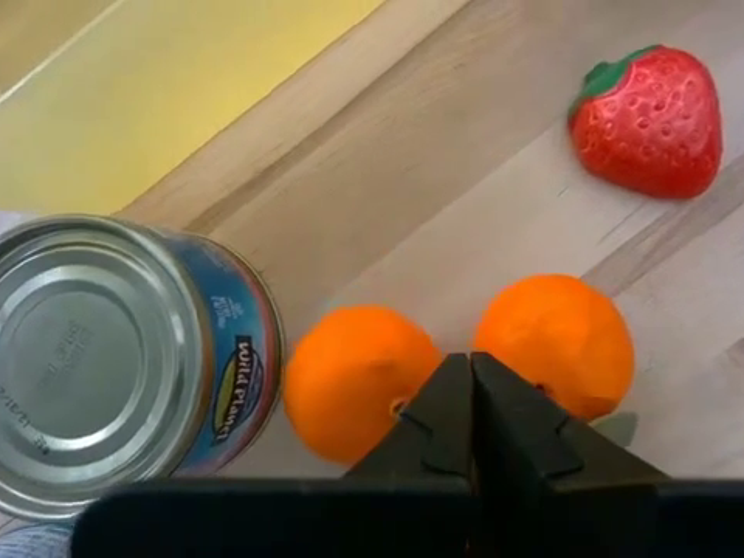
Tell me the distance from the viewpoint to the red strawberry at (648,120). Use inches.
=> 5.5 inches
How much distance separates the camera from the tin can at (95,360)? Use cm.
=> 12.6 centimetres
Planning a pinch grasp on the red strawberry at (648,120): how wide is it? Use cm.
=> 4.2 centimetres
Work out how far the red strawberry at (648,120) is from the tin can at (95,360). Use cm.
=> 16.0 centimetres
